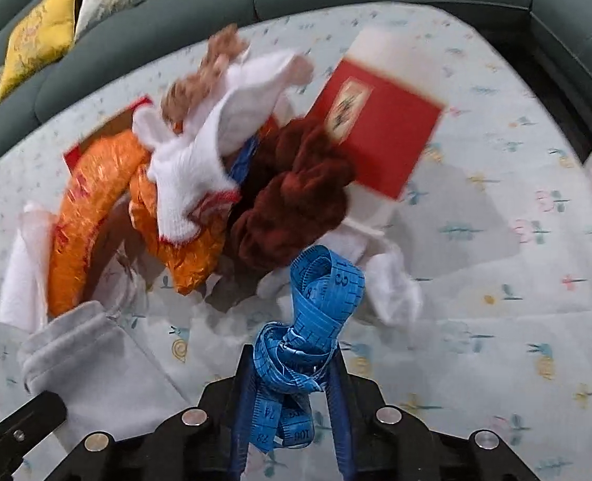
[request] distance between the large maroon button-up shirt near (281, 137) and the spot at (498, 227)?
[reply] No large maroon button-up shirt in view
[request] Compute the depth of the white sock near (196, 174) in camera coordinates.
[reply] Roughly 11.7 cm
[request] Where in the image can you see a dark red scrunchie?
[reply] (290, 206)
[request] For my depth test, please say which of the spot at (156, 18) and the red box near (380, 127) is the farther object.
[reply] The spot at (156, 18)
[request] Tell me the distance from the viewpoint to the bundled blue measuring tape.
[reply] Roughly 10.2 cm
